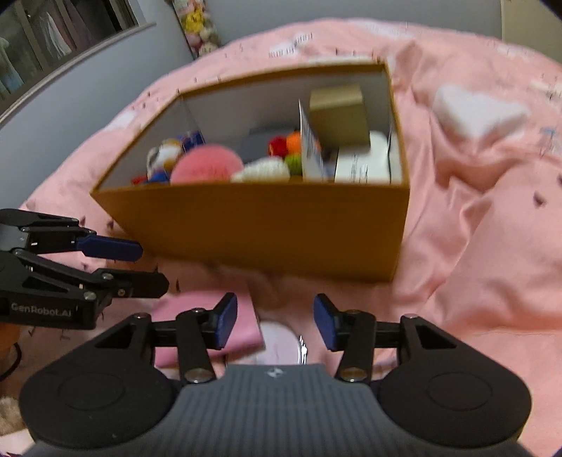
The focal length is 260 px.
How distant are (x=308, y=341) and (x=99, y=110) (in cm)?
173.6

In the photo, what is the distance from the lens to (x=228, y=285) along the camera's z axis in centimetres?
25.9

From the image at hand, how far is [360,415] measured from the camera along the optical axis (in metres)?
0.040

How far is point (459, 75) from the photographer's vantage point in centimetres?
24.6

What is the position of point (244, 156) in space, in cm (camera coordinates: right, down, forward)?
(-3.9, -10.2, 32.3)

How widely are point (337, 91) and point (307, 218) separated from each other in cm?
18.2

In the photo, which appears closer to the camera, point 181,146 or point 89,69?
point 181,146

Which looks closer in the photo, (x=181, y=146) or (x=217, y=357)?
(x=217, y=357)

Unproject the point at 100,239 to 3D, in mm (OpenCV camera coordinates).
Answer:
(-140, 2, 177)

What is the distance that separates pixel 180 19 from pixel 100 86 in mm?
996

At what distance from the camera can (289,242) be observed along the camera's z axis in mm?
201

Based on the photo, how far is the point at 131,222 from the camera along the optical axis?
0.837ft

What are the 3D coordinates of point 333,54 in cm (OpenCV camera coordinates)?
(15.2, -48.1, 56.1)

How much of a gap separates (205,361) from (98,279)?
10.4 centimetres

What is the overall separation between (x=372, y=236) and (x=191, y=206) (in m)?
0.135

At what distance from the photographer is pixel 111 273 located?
13.8cm

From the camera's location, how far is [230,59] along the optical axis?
0.757m

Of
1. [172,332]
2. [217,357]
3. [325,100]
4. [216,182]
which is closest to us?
[172,332]

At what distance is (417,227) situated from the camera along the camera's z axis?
213 mm

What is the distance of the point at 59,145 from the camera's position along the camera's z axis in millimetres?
1026

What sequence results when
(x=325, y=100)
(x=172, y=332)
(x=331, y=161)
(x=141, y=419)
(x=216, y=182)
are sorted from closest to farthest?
(x=141, y=419)
(x=172, y=332)
(x=216, y=182)
(x=325, y=100)
(x=331, y=161)

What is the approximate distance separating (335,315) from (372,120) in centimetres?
29.3

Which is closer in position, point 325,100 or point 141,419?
point 141,419
